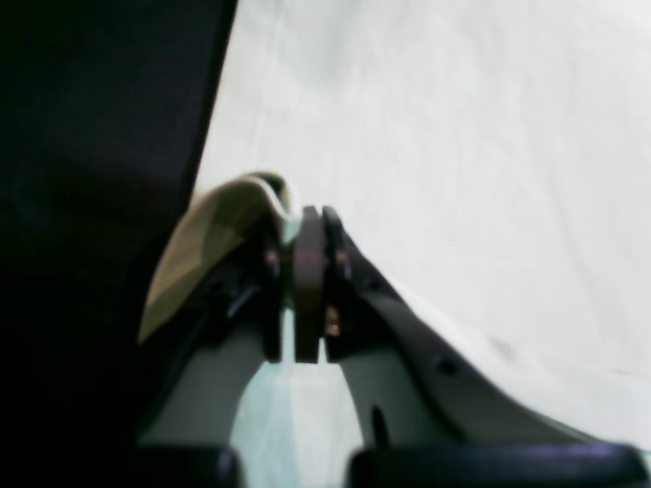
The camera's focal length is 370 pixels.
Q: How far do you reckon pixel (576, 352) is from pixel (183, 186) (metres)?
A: 0.182m
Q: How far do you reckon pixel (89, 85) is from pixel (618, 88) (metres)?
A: 0.268m
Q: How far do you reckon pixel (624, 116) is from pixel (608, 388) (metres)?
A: 0.148m
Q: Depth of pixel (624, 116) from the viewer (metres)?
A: 0.216m
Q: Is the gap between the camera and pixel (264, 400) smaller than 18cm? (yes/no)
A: yes
